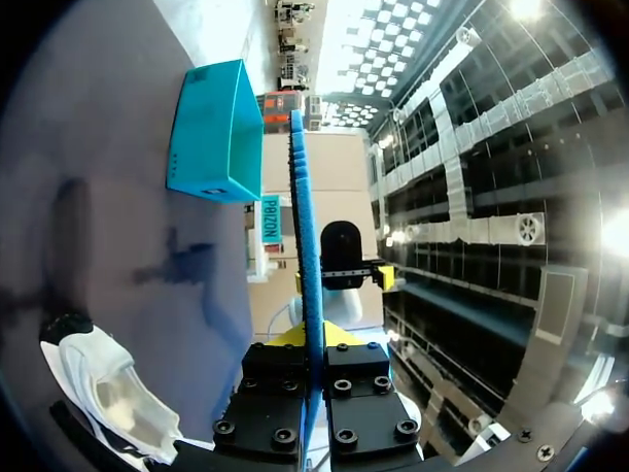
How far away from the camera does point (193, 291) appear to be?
463 mm

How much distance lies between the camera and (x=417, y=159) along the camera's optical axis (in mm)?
5399

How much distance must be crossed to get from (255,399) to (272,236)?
1771mm

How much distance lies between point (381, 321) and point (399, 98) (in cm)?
736.0

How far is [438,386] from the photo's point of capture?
13.655 feet

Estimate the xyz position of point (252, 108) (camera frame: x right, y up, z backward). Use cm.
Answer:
(-19.6, 40.2, -58.5)

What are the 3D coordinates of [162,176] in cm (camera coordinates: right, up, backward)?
(-29.4, 11.5, -33.4)

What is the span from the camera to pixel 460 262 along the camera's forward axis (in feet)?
14.33

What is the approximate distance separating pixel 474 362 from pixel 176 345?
554.7cm

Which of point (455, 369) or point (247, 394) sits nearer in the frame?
point (247, 394)

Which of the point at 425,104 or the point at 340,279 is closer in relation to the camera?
the point at 340,279

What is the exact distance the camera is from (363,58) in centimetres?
472.5

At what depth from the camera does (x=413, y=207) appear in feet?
19.93

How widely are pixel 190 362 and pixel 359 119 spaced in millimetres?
8452

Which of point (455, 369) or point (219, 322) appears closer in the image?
point (219, 322)

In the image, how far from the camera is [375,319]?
2189mm

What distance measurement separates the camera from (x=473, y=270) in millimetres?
3952
